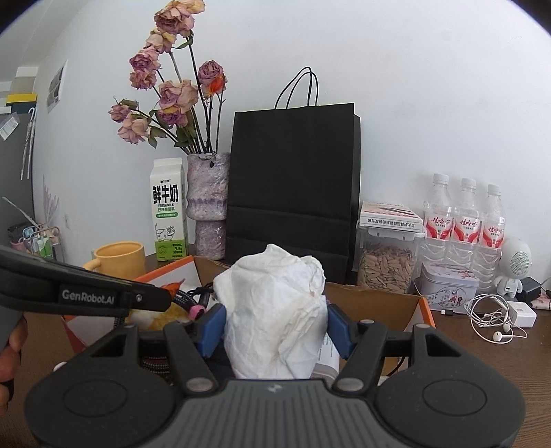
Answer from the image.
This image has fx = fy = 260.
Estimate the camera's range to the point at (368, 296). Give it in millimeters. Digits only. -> 283
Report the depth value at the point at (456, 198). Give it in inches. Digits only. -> 15.5
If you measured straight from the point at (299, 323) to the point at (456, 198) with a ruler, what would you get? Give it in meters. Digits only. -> 0.451
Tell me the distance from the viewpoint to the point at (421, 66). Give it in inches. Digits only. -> 14.6
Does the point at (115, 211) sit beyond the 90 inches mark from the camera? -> No.
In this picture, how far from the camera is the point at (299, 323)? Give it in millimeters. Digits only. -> 122
